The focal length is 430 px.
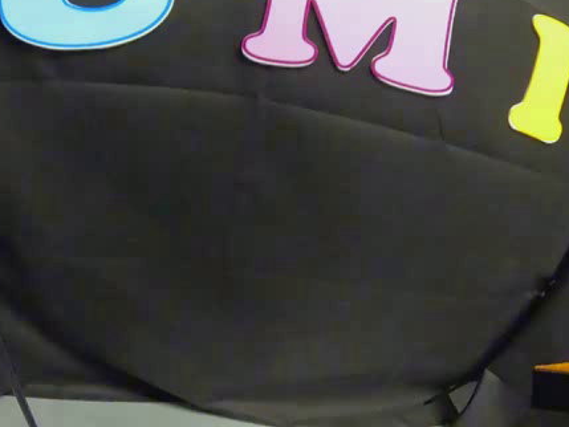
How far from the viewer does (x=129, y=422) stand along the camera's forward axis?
3.101ft

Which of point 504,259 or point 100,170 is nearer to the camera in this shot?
point 100,170

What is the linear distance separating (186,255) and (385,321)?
0.451 m

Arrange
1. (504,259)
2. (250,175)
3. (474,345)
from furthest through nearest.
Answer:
(474,345), (504,259), (250,175)

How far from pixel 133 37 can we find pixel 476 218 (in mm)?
674

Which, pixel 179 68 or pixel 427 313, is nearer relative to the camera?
pixel 179 68

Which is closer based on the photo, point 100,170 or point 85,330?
point 100,170

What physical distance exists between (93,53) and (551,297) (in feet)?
3.540

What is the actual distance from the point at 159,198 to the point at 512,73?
0.661 m

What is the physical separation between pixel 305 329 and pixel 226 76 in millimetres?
591

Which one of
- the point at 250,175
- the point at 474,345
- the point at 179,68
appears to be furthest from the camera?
the point at 474,345

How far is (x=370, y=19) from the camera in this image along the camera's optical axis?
0.567 m

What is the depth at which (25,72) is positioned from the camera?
543mm

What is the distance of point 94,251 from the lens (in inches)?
28.58

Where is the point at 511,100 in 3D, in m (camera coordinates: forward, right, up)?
(0.639, 0.400, 0.233)

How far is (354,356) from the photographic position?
0.919 meters

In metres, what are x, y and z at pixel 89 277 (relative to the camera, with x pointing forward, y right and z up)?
(0.756, -0.379, -0.138)

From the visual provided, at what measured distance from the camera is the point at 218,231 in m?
0.732

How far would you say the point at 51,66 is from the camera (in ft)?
1.799

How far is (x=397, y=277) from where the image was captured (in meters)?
0.810

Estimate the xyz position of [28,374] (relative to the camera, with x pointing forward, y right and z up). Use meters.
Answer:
(0.918, -0.685, -0.488)

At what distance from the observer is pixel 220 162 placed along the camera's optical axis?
666mm

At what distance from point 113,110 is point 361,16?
0.409m
